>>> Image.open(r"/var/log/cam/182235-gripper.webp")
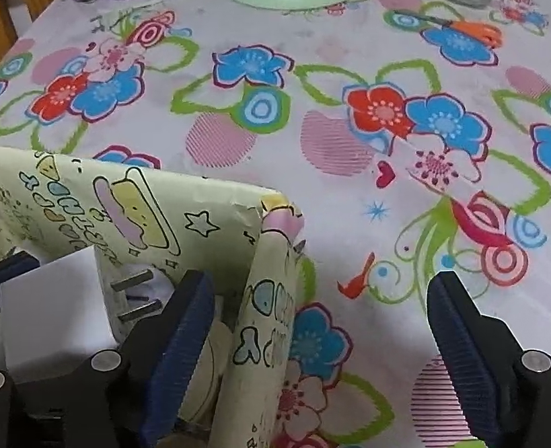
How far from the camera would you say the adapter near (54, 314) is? 12.3 cm.
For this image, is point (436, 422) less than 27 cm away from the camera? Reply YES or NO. YES.
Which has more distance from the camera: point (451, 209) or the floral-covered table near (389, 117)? The floral-covered table near (389, 117).
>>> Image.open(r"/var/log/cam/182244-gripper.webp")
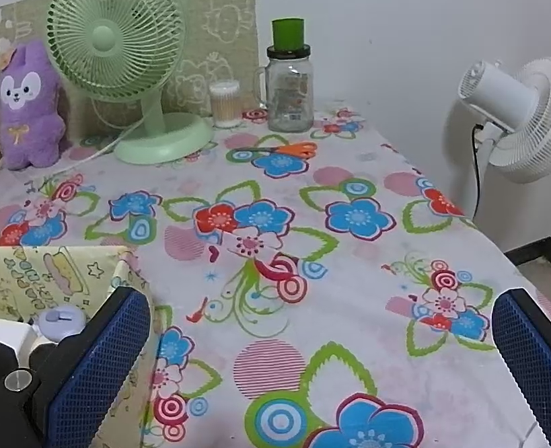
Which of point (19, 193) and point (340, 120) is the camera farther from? Point (340, 120).
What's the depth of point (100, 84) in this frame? 51.7 cm.
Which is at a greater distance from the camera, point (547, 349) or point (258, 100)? Point (258, 100).
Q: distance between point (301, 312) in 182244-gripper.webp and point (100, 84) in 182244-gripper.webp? 40.7 cm.
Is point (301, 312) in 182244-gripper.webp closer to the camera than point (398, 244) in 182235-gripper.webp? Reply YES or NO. NO.
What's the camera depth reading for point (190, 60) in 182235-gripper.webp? 35.6 cm.
